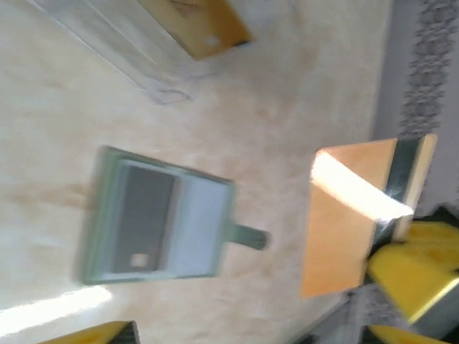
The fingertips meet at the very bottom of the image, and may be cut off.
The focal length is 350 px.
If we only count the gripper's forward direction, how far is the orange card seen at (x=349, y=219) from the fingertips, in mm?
70
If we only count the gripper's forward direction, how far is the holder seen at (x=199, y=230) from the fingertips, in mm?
233
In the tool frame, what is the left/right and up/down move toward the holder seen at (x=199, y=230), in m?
0.048 left, then 0.095 down
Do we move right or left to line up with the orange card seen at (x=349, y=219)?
right
